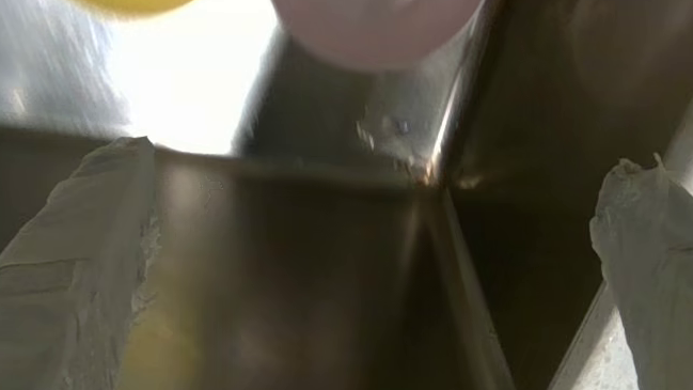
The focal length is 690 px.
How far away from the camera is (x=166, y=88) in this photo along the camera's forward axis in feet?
1.47

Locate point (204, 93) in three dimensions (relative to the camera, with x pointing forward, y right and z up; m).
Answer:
(0.449, -0.093, 0.066)

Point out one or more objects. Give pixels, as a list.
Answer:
- sink [311,343]

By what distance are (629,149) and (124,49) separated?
0.31 meters

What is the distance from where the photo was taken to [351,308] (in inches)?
14.88

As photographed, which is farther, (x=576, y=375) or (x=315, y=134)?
(x=315, y=134)

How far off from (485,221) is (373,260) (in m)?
0.07

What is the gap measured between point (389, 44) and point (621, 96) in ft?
0.53

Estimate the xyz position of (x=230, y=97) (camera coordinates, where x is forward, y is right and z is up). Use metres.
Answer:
(0.450, -0.077, 0.064)

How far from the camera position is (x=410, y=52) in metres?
0.41

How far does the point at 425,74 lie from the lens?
1.491 feet

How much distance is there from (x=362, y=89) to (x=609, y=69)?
0.19 meters

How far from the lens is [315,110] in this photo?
1.495 feet

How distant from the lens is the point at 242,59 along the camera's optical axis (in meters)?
0.44

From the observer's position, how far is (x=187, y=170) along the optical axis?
45.0 centimetres

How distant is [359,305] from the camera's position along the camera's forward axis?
1.249 ft
